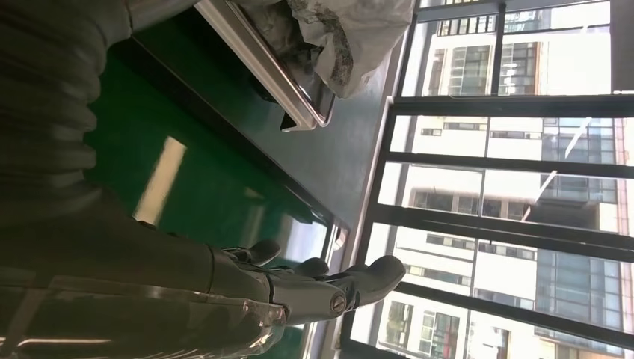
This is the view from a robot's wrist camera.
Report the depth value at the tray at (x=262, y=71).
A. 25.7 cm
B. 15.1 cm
A
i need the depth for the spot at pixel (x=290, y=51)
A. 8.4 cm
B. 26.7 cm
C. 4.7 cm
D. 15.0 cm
B
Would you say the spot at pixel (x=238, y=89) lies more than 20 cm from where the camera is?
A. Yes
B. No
A
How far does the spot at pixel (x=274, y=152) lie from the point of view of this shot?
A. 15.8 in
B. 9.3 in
A
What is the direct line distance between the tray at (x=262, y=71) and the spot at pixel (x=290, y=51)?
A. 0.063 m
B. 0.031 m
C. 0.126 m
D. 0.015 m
B
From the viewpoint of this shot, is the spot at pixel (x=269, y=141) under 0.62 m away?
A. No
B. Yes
B
